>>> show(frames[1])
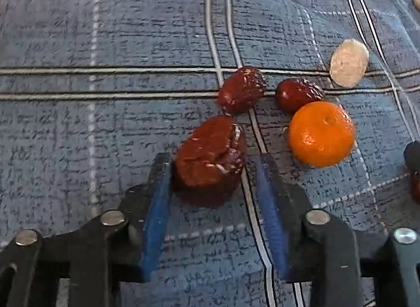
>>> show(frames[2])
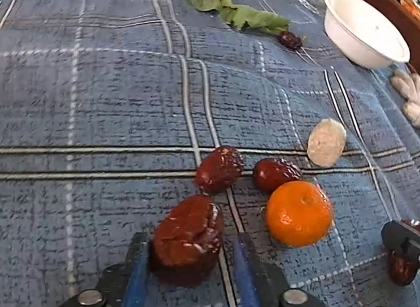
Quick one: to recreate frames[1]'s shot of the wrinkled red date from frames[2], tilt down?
Yes
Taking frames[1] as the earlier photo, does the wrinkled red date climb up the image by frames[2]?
No
